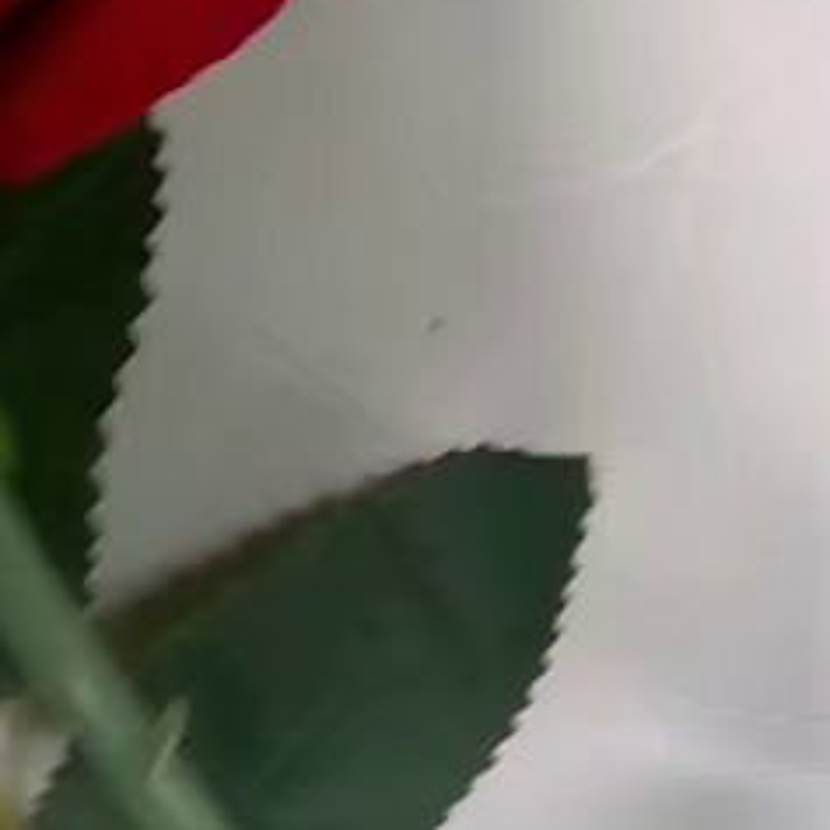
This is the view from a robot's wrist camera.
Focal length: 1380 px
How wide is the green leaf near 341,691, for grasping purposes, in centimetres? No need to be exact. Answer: 3 cm
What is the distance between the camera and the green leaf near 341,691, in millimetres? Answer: 120 mm
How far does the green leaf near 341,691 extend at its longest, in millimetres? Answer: 40 mm
